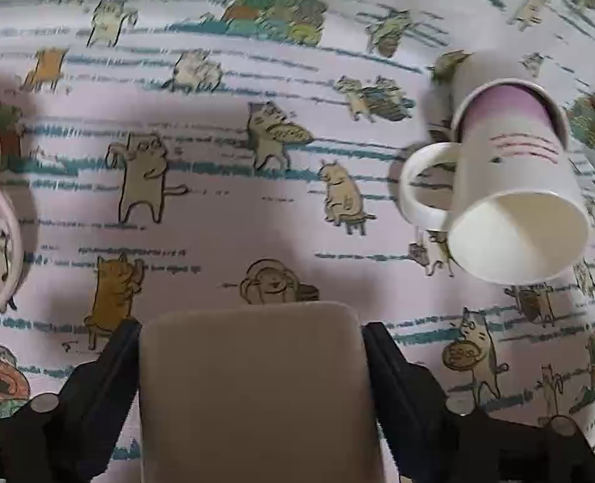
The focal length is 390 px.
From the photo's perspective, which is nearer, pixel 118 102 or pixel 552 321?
pixel 118 102

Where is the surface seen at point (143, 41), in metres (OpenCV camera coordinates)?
(-0.097, -0.131, 0.215)

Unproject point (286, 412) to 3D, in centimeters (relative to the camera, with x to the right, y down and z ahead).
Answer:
(-0.2, 4.1, 8.7)

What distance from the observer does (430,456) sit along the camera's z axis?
0.068m

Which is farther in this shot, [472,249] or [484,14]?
[484,14]

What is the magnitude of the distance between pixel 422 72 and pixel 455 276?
185mm

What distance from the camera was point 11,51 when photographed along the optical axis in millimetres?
178

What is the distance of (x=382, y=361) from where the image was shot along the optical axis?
99mm

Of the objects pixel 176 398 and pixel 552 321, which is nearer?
pixel 176 398

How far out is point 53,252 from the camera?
0.478 ft

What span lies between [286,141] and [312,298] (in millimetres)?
91

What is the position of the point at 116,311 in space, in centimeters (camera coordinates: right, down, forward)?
(-7.4, 3.0, 14.5)

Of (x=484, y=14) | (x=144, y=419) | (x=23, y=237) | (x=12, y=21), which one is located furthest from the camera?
(x=484, y=14)

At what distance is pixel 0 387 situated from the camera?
11.4 centimetres

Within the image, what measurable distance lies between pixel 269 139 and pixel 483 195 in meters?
0.116

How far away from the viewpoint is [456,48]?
0.903ft

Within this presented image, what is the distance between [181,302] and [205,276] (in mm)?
16

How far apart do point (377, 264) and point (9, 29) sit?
0.938 feet

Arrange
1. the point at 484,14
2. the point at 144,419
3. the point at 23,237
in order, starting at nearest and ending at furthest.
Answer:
1. the point at 144,419
2. the point at 23,237
3. the point at 484,14

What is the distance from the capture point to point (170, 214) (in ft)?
0.565

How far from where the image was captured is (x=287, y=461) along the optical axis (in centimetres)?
8.1

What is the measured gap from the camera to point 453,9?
0.785 ft
